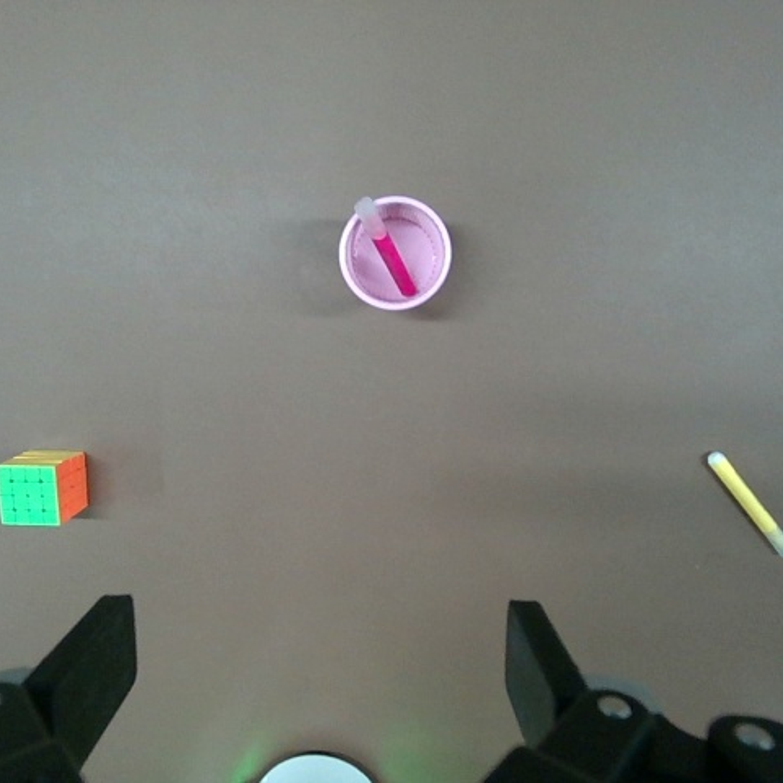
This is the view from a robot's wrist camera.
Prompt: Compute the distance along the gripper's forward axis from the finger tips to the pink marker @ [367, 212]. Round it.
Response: 35 cm

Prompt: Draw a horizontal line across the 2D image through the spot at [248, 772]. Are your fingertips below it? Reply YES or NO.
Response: NO

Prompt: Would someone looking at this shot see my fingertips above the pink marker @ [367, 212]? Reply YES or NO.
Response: NO

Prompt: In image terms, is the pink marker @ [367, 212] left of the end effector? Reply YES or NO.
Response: NO

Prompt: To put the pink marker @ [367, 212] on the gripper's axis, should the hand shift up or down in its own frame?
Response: up

